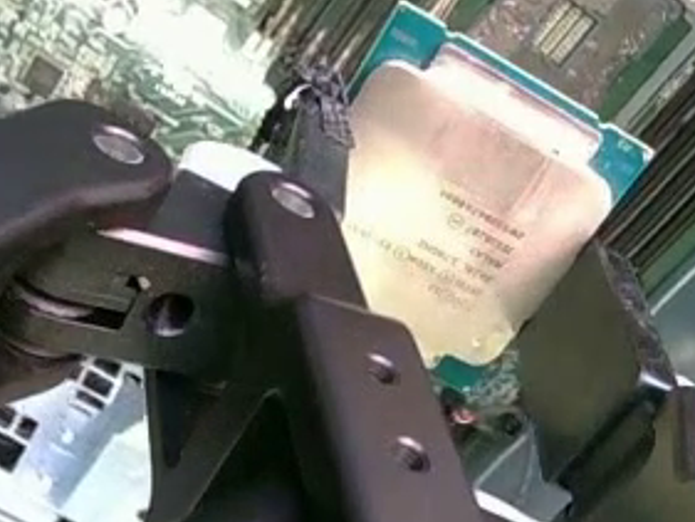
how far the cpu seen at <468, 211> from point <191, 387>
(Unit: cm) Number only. 5.9
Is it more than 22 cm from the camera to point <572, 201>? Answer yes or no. No
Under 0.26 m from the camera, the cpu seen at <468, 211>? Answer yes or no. Yes
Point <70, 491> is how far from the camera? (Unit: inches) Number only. 12.9
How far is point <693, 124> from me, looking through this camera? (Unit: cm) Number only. 32.8
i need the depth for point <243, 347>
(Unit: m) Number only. 0.099
